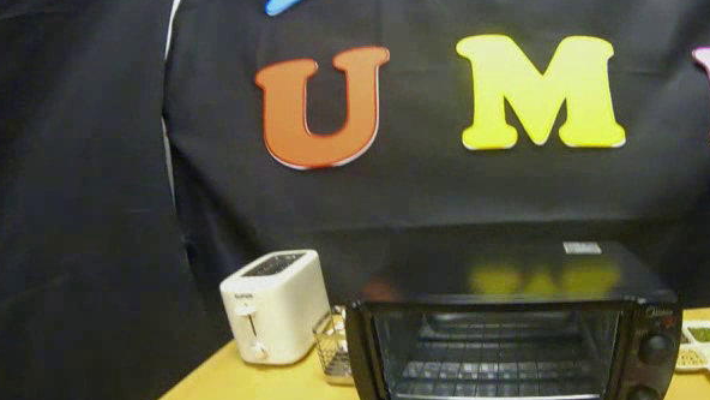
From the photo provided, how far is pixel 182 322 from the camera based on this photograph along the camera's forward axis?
794mm

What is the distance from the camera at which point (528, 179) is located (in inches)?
25.98

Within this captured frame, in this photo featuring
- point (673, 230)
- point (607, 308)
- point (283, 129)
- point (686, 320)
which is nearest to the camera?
point (607, 308)

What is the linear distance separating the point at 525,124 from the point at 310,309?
54.3 cm

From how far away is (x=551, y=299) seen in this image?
27.5cm

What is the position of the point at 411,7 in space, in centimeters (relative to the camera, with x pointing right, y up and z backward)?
(8.5, 47.1, -72.6)

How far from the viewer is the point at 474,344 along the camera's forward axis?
0.444m

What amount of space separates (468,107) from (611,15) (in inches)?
15.98

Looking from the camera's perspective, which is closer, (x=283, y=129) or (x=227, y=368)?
(x=227, y=368)

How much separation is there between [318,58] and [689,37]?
80.4 centimetres

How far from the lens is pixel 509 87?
2.211ft

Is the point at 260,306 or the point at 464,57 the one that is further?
the point at 464,57

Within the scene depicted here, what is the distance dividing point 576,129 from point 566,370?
0.515m

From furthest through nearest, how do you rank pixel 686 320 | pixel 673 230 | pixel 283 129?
pixel 283 129
pixel 673 230
pixel 686 320

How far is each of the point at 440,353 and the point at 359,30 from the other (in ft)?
2.367

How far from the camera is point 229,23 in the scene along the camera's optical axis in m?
0.828

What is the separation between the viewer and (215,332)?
0.864 meters

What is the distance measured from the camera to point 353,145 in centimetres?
76.6

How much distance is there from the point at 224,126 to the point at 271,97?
0.425 feet

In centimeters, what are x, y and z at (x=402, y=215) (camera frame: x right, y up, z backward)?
(9.1, -3.4, -73.5)

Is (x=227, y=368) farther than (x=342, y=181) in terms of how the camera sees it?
No

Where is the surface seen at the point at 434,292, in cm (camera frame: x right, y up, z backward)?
(7.1, -9.5, -33.4)

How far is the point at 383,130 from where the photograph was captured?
29.44 inches
